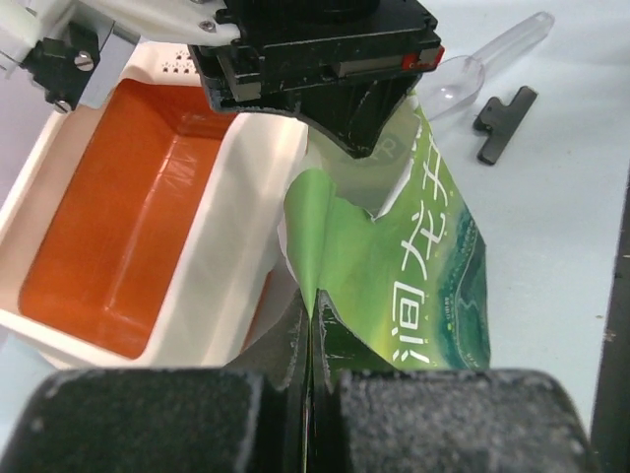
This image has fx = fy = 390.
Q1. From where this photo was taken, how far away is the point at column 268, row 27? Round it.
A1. approx. 14 centimetres

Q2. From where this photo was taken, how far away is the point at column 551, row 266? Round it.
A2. approx. 38 centimetres

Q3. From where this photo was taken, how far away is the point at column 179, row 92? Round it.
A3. approx. 49 centimetres

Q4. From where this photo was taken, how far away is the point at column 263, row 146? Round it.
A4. approx. 36 centimetres

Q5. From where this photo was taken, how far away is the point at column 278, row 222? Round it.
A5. approx. 36 centimetres

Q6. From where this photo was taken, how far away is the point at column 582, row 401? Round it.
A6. approx. 34 centimetres

